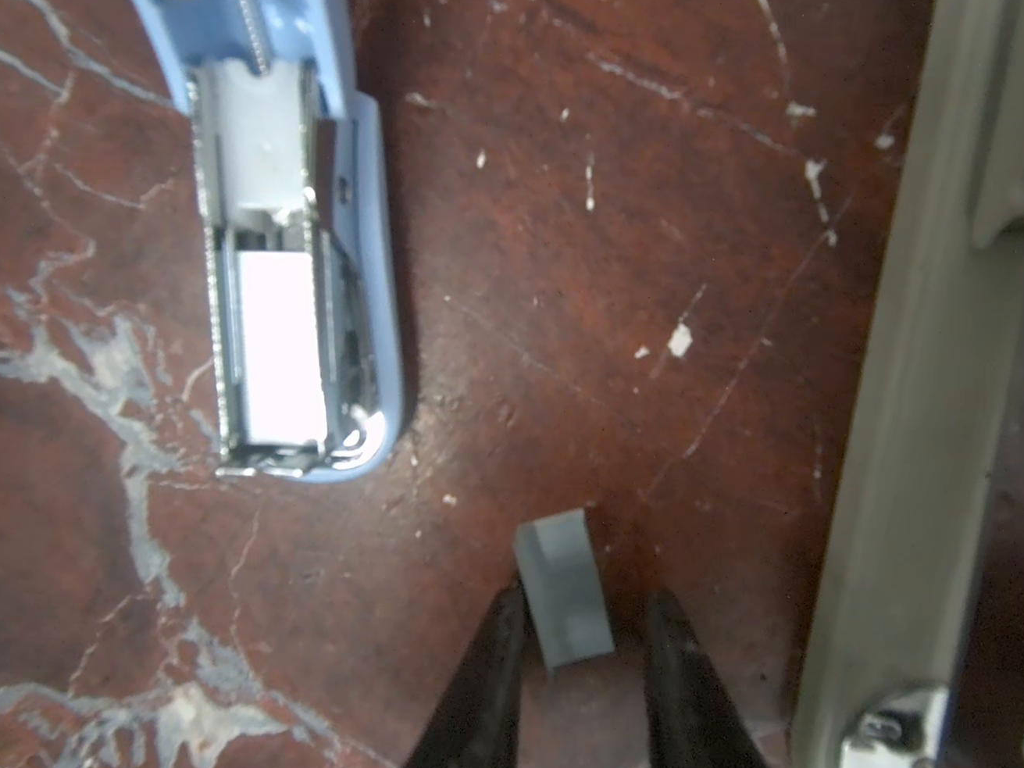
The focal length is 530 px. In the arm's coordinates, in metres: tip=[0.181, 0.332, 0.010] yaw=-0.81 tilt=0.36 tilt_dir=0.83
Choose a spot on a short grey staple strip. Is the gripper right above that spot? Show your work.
Short grey staple strip: at (568, 589)
Where the gripper would land: (572, 606)
Error right in the picture ≈ -0.001 m
Error up in the picture ≈ 0.003 m
Picture right, in the arm's axes = (cos(yaw), sin(yaw)) = (cos(-0.81), sin(-0.81)) = (0.689, -0.724)
Picture up, in the arm's axes = (-sin(yaw), cos(yaw)) = (0.724, 0.689)
Move = error right × picture right + error up × picture up = -0.001 × (0.689, -0.724) + 0.003 × (0.724, 0.689) = (0.001, 0.003) m
New position = tip + move = (0.181, 0.332) + (0.001, 0.003) = (0.182, 0.335) m
Length of the move = √(0.001² + 0.003²) = 0.003 m
Lined up (within 0.02 m)? 0.003 < 0.02, so yes
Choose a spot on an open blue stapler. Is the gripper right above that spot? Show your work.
Open blue stapler: at (277, 326)
Where the gripper would land: (572, 606)
Error right in the picture ≈ -0.042 m
Error up in the picture ≈ 0.051 m
Picture right, in the arm's axes = (cos(yaw), sin(yaw)) = (cos(-0.81), sin(-0.81)) = (0.689, -0.724)
Picture up, in the arm's axes = (-sin(yaw), cos(yaw)) = (0.724, 0.689)
Move = error right × picture right + error up × picture up = -0.042 × (0.689, -0.724) + 0.051 × (0.724, 0.689) = (0.008, 0.066) m
New position = tip + move = (0.181, 0.332) + (0.008, 0.066) = (0.189, 0.398) m
Length of the move = √(0.008² + 0.066²) = 0.066 m
Lined up (within 0.02 m)? 0.066 ≥ 0.02, so no
